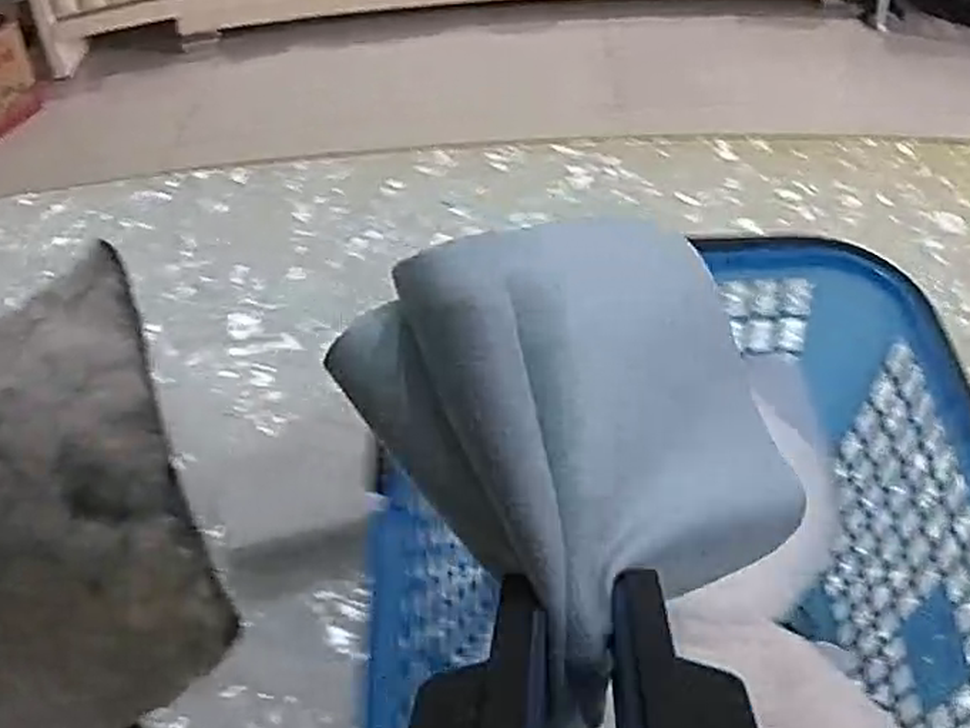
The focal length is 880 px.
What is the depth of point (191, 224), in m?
0.516
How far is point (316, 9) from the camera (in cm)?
154.1
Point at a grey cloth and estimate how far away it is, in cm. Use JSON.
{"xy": [27, 486], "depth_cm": 12.9}
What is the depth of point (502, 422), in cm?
11.5
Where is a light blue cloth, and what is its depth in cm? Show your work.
Position in the image: (557, 383)
Endpoints: (468, 239), (686, 590)
Size in pixels = sqrt((686 - 468)^2 + (590 - 239)^2) = 413 px
Physical size: about 5.9 cm
Distance from the camera = focal length * physical size / size in pixels = 880 * 5.9 / 413 = 12.6 cm
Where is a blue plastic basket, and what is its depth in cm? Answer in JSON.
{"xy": [937, 609], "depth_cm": 23.8}
